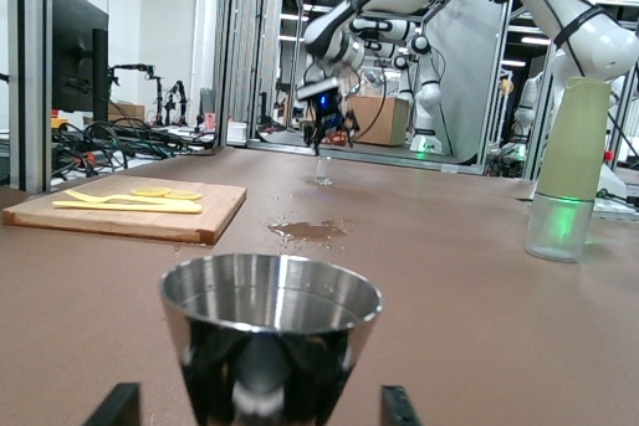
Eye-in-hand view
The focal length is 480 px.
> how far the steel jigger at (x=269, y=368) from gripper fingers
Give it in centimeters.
From the fingertips, the distance to the steel jigger at (x=269, y=368) comes to 7.7 cm.
